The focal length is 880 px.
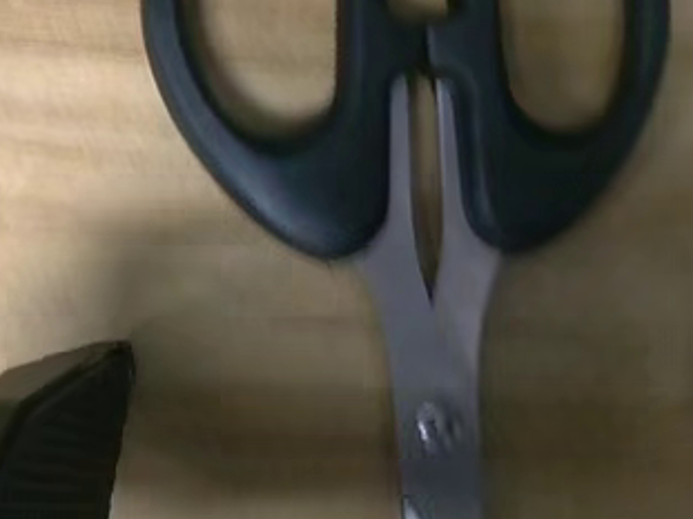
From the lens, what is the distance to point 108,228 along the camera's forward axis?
0.349 feet

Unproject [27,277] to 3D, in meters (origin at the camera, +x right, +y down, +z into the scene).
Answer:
(-0.038, 0.002, 0.105)

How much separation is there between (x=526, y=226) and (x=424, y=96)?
20mm

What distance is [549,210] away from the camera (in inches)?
4.17

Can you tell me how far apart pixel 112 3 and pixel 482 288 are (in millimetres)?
57

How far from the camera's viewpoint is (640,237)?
112 mm

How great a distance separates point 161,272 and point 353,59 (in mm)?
34

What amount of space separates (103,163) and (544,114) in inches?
2.17

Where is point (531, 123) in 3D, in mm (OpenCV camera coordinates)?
(23, -17, 108)

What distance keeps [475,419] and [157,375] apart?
38 mm

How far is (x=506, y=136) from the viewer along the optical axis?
106 mm

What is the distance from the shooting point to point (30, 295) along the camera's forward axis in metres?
0.105

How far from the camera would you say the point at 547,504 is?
107 millimetres

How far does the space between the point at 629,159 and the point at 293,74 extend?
44mm

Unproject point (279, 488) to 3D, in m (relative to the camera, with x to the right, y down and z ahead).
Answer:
(-0.008, 0.028, 0.105)

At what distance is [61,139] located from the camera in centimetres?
10.6

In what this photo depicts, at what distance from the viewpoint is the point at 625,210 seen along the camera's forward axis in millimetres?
112

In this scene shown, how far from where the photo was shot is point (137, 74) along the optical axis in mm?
108
